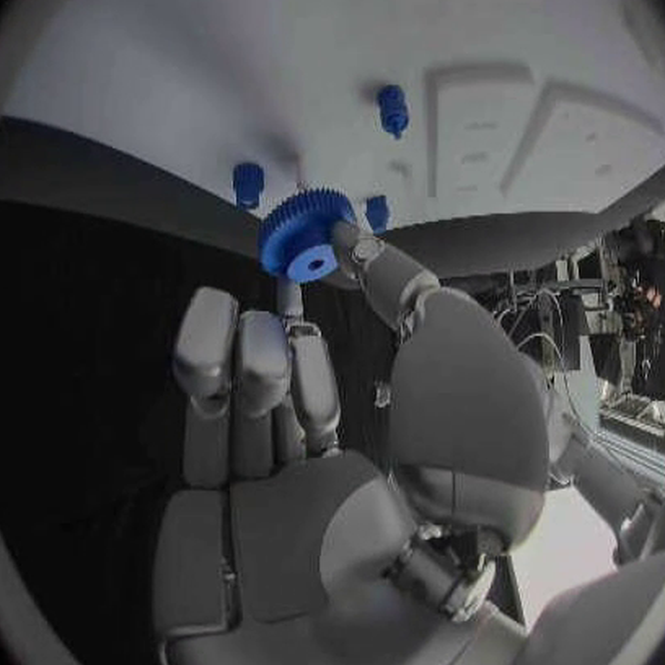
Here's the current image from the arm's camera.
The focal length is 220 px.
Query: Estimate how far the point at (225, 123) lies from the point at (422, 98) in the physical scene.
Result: ~4.1 in
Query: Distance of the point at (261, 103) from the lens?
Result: Around 3.3 in.
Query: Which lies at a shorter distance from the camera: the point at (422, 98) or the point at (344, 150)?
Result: The point at (422, 98), it seems.
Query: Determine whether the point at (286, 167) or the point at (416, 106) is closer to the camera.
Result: The point at (416, 106) is closer to the camera.
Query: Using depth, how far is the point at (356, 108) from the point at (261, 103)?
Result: About 1.9 in apart.
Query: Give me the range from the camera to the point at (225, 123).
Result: 3.6 in, roughly.
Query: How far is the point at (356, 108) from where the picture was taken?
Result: Approximately 3.7 in.
